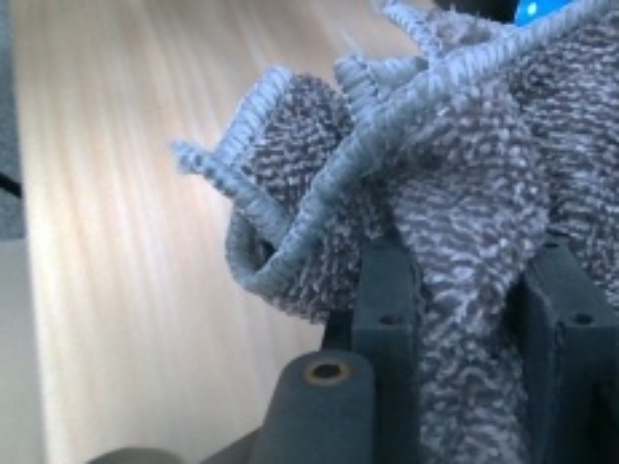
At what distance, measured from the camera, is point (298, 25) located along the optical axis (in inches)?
8.60

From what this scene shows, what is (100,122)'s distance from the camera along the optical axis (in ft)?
0.69

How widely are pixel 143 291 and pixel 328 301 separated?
0.08m

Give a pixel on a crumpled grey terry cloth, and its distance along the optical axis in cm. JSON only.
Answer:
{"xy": [593, 178], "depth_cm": 9.0}

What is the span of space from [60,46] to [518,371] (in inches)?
8.56

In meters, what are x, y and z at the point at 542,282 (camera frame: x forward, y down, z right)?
(0.076, 0.007, 0.032)

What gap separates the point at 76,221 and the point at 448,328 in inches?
5.51

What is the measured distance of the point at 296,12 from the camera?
0.732 feet

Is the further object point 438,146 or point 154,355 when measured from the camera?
point 154,355

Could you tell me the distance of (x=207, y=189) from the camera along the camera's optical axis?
0.18 metres

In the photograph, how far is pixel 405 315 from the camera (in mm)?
72

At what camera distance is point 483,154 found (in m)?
0.09

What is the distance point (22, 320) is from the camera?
0.25 m

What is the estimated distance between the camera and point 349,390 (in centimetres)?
6.3

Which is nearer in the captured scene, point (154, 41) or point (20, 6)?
point (154, 41)

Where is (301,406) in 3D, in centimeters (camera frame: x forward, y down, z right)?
(6.2, 1.8, -0.1)
